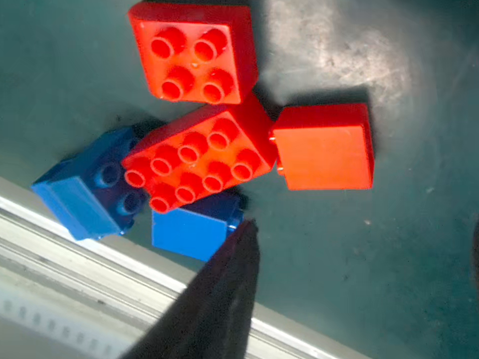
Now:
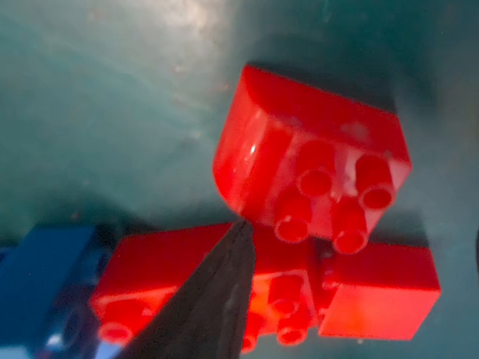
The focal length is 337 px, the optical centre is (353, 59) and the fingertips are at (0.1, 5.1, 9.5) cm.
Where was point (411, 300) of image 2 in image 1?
[342, 140]
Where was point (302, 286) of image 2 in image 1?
[233, 127]
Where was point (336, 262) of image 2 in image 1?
[276, 121]
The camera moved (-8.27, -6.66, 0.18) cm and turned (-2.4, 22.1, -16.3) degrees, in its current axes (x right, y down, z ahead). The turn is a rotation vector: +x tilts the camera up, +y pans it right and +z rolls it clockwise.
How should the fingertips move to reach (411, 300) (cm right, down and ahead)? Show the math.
Match in image 1: (342, 140)
Lens distortion: small
With the camera's turn undone = (342, 140) rotated by (2.4, -22.1, 16.3) degrees = (182, 106)
Disparity in x = 182 - 411 = -229 px
Pixels from centre = 182 - 353 = -171 px
Depth = (focal length * move right - pixels from centre * move ahead) / disparity = (337 * (-8.27) - (-171) * 0.18) / (-229) = (-2786.99 - (-30.78)) / (-229) = -2756.21 / (-229) = 12.0 cm
Right of the camera ≈ 2.1 cm
Down from the camera ≈ 8.0 cm
Offset = (right, down, depth) - fingertips = (2.1, 8.0, 12.0) - (0.1, 5.1, 9.5) = (2.0, 2.9, 2.5) cm
Between the fingers? no
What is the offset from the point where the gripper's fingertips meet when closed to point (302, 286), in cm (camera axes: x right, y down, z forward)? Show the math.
Match in image 1: (233, 127)
Lens distortion: small
With the camera's turn undone = (233, 127) rotated by (2.4, -22.1, 16.3) degrees = (38, 61)
Disparity in x = 38 - 302 = -264 px
Pixels from centre = 38 - 353 = -315 px
Depth = (focal length * move right - pixels from centre * move ahead) / disparity = (337 * (-8.27) - (-315) * 0.18) / (-264) = (-2786.99 - (-56.7)) / (-264) = -2730.29 / (-264) = 10.3 cm
Right of the camera ≈ -1.6 cm
Down from the camera ≈ 6.5 cm
Offset = (right, down, depth) - fingertips = (-1.6, 6.5, 10.3) - (0.1, 5.1, 9.5) = (-1.7, 1.4, 0.8) cm
Between the fingers? maybe
